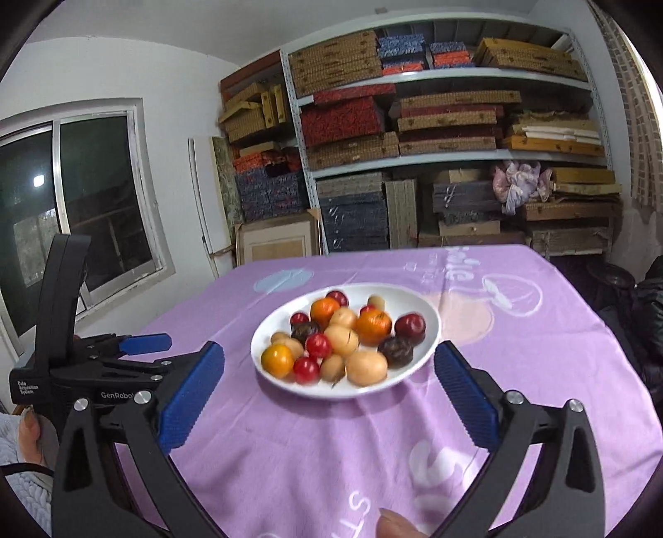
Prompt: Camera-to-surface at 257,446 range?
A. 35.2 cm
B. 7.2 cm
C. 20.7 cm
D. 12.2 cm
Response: C

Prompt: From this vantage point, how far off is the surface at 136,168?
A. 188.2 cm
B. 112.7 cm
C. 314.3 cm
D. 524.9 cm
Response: B

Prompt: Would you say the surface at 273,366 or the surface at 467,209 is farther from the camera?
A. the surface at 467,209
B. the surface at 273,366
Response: A

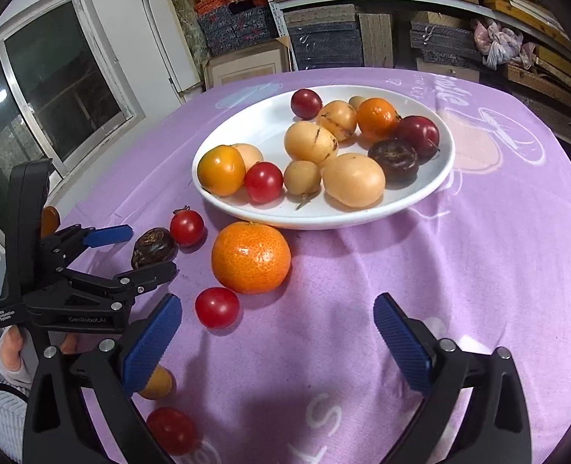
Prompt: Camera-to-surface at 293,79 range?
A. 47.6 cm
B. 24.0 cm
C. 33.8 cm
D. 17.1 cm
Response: A

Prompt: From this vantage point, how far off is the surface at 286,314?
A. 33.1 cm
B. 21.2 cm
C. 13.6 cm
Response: C

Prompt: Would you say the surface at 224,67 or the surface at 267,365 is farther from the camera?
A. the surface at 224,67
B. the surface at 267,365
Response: A

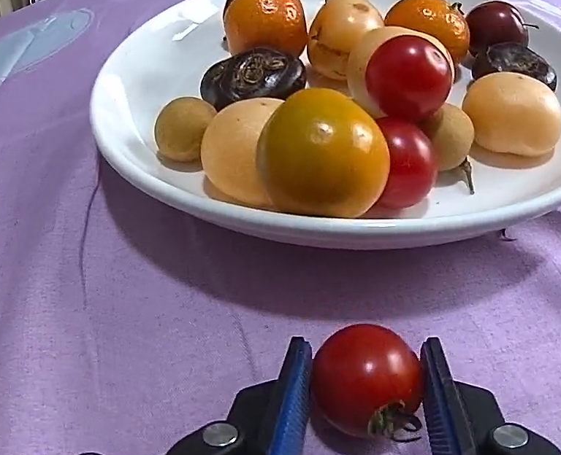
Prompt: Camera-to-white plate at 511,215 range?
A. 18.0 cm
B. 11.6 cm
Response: B

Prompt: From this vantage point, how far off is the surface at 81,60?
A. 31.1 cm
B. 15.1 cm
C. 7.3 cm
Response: A

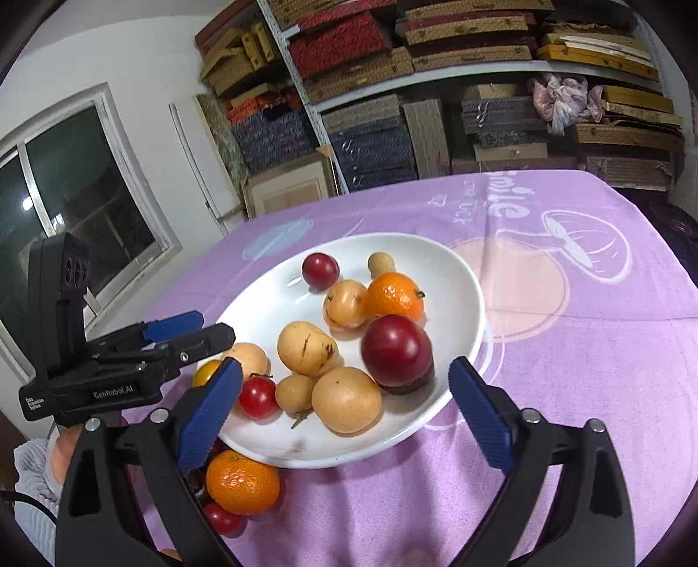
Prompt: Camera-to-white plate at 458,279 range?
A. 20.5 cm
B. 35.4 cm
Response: A

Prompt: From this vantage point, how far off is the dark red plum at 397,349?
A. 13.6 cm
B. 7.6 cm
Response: A

